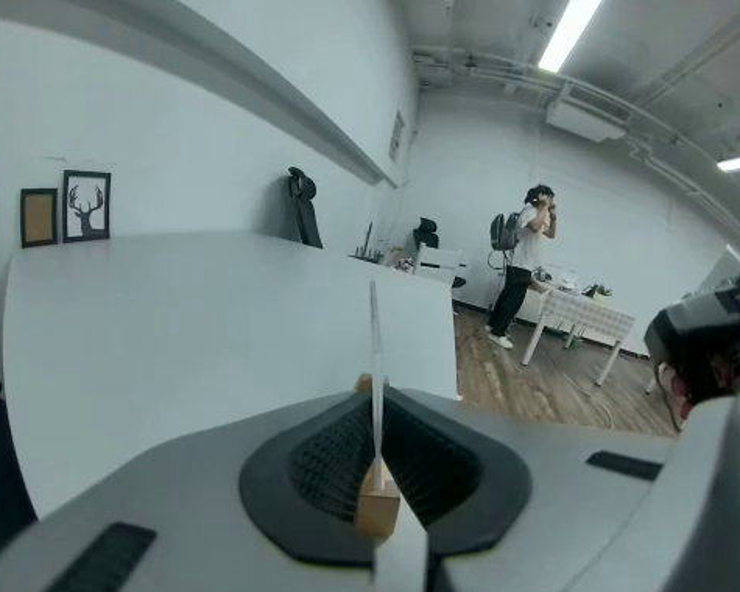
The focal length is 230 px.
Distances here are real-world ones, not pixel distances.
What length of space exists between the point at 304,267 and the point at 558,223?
3097mm

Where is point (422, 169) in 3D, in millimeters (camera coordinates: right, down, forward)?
(664, -1597, 2676)

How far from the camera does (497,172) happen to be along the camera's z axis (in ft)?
7.920

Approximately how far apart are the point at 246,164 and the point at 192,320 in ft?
3.019

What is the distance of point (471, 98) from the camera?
2235mm

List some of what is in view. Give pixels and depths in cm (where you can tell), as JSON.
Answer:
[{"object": "card", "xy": [374, 340]}, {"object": "person", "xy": [518, 278], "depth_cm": 197.2}, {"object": "holder", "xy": [379, 497]}]

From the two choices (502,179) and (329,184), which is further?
(502,179)

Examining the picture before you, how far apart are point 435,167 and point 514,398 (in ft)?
8.613

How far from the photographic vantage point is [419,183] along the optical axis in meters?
2.733

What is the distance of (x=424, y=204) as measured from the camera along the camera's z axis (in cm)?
278.3

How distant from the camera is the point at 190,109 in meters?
0.555

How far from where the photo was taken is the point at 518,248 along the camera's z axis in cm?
193.1

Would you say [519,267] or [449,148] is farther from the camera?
[449,148]

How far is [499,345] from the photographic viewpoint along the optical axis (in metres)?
2.111

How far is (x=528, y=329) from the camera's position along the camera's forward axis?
2662 millimetres

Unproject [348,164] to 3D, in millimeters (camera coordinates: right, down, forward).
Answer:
(-176, -1032, 1683)

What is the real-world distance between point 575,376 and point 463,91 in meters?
3.467

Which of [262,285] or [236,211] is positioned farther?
[236,211]
